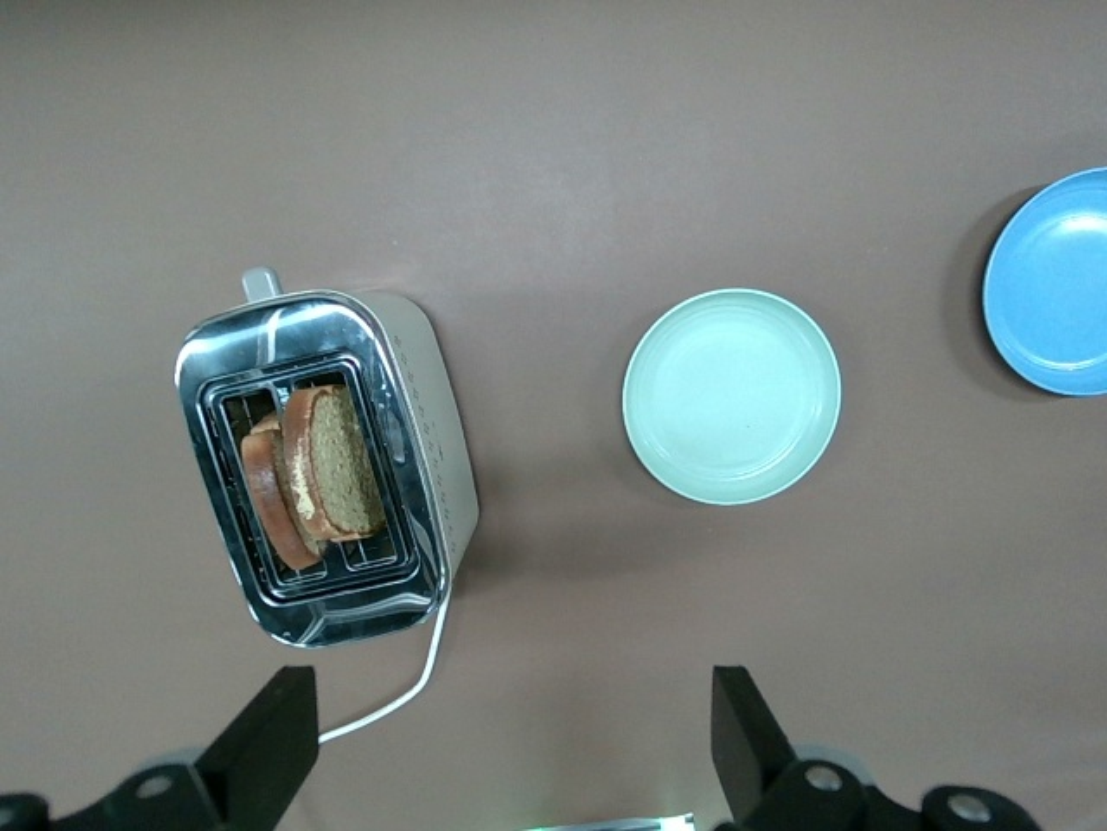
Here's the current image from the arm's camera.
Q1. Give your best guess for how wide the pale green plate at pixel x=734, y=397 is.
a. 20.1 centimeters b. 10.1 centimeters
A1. a

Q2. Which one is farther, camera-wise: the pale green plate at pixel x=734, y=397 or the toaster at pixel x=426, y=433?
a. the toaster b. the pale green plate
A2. b

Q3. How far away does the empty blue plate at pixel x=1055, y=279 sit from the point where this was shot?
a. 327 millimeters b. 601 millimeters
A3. b

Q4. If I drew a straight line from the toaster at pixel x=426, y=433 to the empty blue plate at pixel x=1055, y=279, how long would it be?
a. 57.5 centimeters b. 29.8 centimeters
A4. a

